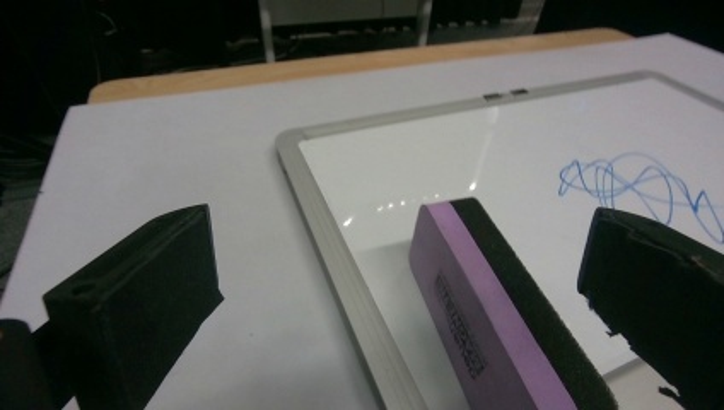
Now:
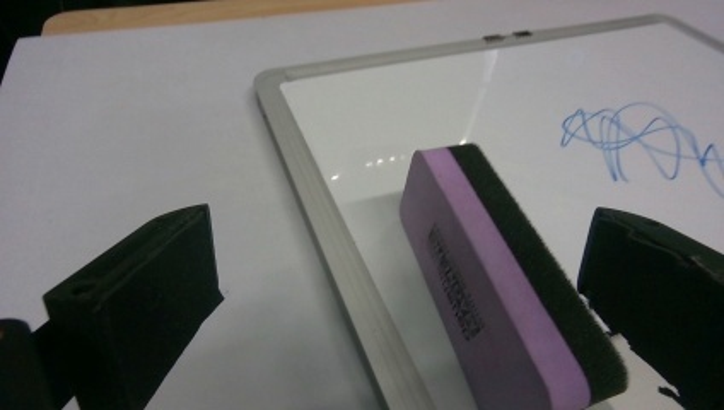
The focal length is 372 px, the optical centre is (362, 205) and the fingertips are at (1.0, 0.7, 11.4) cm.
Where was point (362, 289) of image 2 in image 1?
[375, 330]
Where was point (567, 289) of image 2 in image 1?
[560, 329]
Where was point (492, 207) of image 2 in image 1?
[490, 255]
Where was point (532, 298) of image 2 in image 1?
[528, 337]
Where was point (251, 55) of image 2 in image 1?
[272, 117]
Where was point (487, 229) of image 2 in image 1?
[486, 275]
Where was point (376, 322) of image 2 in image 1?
[388, 361]
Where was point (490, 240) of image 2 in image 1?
[490, 284]
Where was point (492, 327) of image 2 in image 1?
[494, 364]
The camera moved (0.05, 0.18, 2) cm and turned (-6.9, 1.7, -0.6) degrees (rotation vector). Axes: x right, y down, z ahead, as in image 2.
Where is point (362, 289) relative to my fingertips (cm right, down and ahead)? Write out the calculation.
In image 1: (375, 330)
Lens distortion: small
Without the rotation = (375, 330) rotated by (6.9, -1.7, 0.6) degrees = (363, 282)
Shift in y = 282 − 289 = -7 px, too small to triangulate
Depth by eye ≈ 16.9 cm
Right of the camera = (x − centre x) × depth / focal length = (362 − 362) × 16.9 / 372 = 0.0 cm
Down from the camera = (y − centre y) × depth / focal length = (289 − 205) × 16.9 / 372 = 3.8 cm
Offset = (right, down, depth) − fingertips = (0.0, 3.8, 16.9) − (1.0, 0.7, 11.4) = (-1.0, 3.1, 5.5) cm
Between the fingers? no
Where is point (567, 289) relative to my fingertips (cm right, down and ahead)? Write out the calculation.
In image 1: (560, 329)
Lens distortion: small
Without the rotation = (560, 329) rotated by (6.9, -1.7, 0.6) degrees = (539, 281)
Shift in x = 539 − 567 = -28 px
Pixels from centre = 539 − 362 = 177 px
Depth = (focal length × move right − pixels from centre × move ahead) / shift = (372 × 0.05 − 177 × 2) / (-28) = (18.6 − 354) / (-28) = -335.4 / (-28) = 12.0 cm
Right of the camera = (x − centre x) × depth / focal length = (567 − 362) × 12.0 / 372 = 6.6 cm
Down from the camera = (y − centre y) × depth / focal length = (289 − 205) × 12.0 / 372 = 2.7 cm
Offset = (right, down, depth) − fingertips = (6.6, 2.7, 12.0) − (1.0, 0.7, 11.4) = (5.6, 2.0, 0.6) cm
Between the fingers? no
